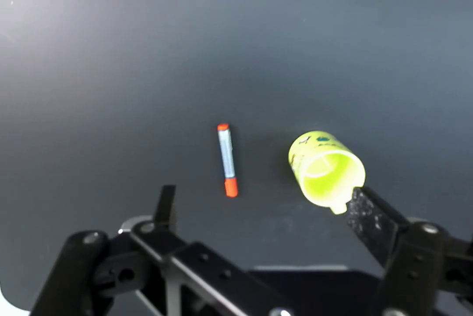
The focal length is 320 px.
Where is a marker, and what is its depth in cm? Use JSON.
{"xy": [231, 187], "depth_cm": 54.4}
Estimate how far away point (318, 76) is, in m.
0.49
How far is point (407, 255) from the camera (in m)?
0.09
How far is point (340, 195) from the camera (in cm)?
46.8
